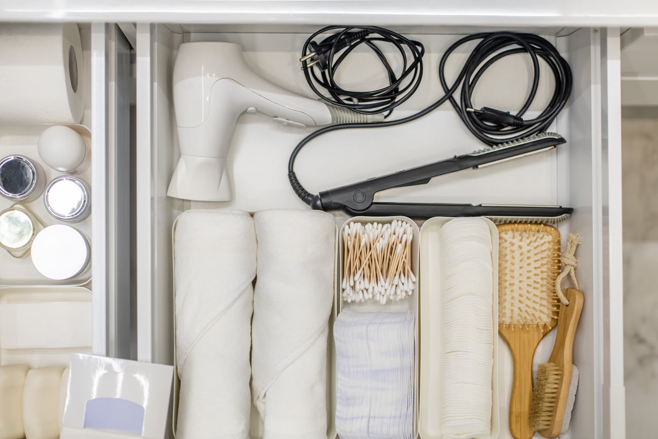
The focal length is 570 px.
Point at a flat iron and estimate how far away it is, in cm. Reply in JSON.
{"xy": [426, 172], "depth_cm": 56.5}
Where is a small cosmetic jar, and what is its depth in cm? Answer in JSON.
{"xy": [61, 252], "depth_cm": 55.1}
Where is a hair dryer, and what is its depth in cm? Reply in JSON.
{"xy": [220, 109], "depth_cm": 54.6}
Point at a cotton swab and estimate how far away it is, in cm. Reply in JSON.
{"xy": [377, 262], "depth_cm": 55.6}
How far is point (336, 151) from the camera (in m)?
0.596
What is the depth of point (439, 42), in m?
0.594
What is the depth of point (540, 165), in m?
0.596
